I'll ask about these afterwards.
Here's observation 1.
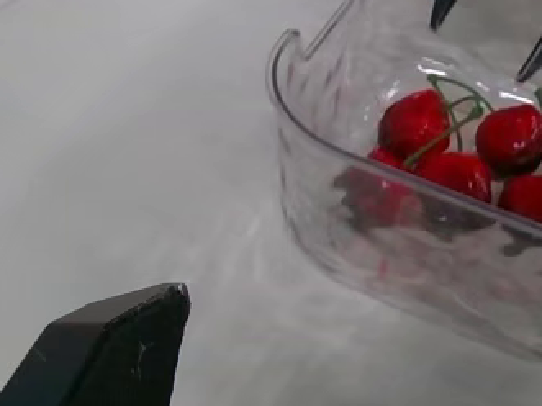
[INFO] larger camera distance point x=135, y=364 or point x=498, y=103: point x=498, y=103
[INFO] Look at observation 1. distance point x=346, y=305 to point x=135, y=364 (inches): 6
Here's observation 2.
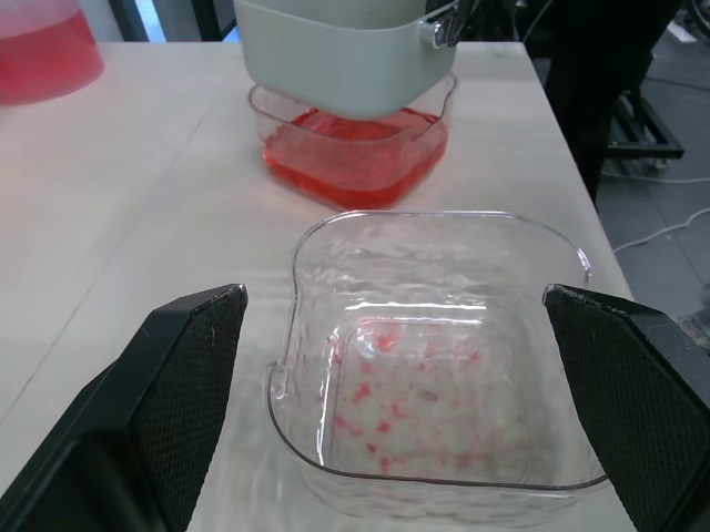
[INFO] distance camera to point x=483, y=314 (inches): 11
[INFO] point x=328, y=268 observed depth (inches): 12
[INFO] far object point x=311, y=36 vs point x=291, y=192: point x=291, y=192
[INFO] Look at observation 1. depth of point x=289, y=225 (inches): 10
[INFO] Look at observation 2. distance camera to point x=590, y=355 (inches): 3
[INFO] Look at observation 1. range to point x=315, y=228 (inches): 10
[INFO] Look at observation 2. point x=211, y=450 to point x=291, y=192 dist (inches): 13
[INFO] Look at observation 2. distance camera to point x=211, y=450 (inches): 3
